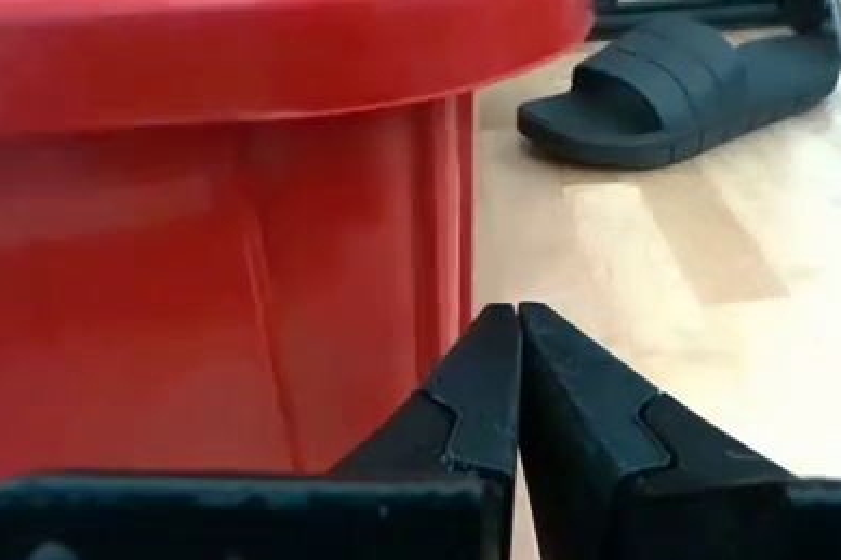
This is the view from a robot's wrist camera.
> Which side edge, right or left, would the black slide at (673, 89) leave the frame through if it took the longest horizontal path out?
Left.
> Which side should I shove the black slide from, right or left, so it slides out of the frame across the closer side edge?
Left.
